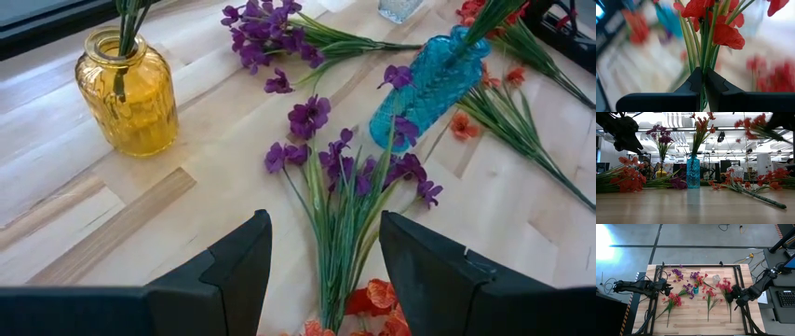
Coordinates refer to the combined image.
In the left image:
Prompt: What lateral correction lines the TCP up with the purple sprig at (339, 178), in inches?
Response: Right by 1.0in

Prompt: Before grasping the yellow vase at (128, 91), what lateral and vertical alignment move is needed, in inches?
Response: Left by 5.1in, then up by 1.4in

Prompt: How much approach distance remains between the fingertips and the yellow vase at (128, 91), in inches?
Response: 4.5in

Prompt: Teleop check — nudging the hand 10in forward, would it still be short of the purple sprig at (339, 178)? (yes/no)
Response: No

